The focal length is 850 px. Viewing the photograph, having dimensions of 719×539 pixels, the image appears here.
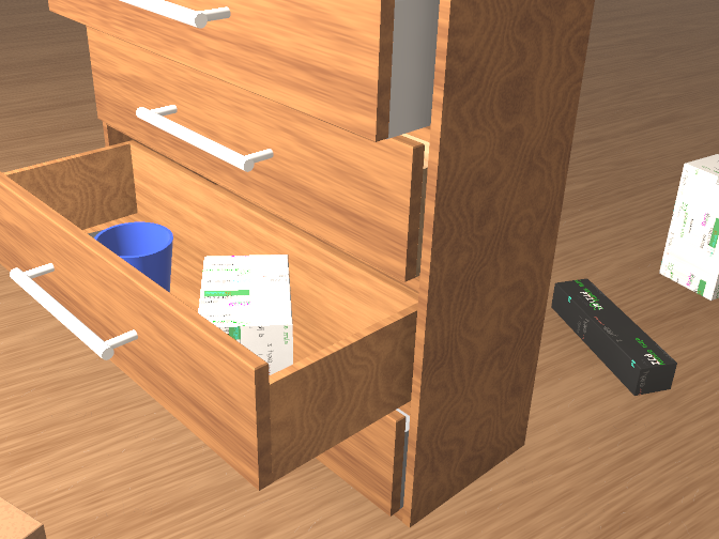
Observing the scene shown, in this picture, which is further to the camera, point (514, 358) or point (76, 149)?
point (76, 149)

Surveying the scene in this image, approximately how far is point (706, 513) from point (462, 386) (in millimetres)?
270

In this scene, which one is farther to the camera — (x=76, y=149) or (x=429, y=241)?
(x=76, y=149)

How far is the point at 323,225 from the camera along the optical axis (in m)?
0.694

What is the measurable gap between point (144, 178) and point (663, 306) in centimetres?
67.2

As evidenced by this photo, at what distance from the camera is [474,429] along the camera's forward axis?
2.552 ft

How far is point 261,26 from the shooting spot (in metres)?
0.610

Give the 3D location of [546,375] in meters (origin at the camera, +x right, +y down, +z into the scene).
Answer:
(0.212, 0.121, 0.970)

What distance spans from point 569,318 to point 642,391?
14.7cm

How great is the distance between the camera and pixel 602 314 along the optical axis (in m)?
1.016

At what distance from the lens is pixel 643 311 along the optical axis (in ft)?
3.599

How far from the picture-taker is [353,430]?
26.47 inches

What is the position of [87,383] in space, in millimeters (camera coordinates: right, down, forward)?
(-298, 125, 935)

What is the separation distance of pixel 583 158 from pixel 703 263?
18.91 inches

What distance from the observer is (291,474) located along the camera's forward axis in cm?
81.9

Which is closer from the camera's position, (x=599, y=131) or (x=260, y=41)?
(x=260, y=41)

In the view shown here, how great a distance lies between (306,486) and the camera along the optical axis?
806mm
